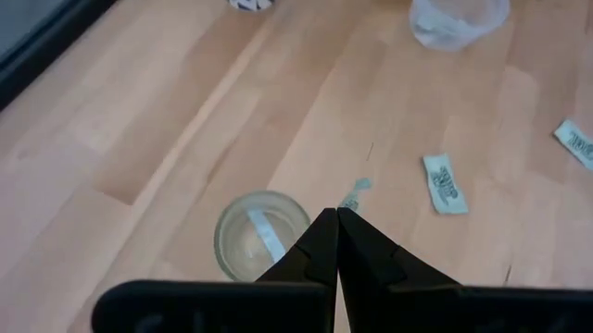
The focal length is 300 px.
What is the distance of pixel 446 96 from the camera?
1.120ft

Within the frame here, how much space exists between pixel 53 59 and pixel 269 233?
0.864 ft

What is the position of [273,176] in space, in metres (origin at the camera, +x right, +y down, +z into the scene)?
(-0.023, 0.006, 0.276)

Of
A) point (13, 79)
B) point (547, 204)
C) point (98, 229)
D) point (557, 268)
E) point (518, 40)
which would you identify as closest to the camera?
point (98, 229)

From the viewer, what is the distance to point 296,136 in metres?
0.29

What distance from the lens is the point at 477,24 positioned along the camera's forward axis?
35.1 centimetres

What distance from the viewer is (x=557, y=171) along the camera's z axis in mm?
330

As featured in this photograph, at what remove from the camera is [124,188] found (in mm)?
251

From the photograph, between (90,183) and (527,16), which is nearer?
(90,183)

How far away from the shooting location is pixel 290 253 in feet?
0.23

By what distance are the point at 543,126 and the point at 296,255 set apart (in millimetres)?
408

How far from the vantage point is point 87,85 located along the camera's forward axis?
0.28 metres

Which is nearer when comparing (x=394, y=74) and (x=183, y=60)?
(x=183, y=60)

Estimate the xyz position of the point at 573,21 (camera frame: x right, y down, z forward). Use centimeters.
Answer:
(38.9, -21.0, 42.3)

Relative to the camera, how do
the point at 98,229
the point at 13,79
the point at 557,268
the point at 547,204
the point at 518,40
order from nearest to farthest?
1. the point at 98,229
2. the point at 13,79
3. the point at 557,268
4. the point at 547,204
5. the point at 518,40

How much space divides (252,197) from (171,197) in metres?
0.08

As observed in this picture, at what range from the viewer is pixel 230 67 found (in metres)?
0.31

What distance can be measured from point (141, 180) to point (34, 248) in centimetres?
8.8

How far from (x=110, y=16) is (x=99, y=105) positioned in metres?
0.11

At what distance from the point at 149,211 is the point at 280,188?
0.366 feet

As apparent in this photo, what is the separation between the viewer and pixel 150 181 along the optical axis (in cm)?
25.7

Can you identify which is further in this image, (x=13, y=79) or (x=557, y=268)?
(x=557, y=268)

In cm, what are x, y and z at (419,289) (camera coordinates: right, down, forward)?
(1.7, 1.7, 4.2)
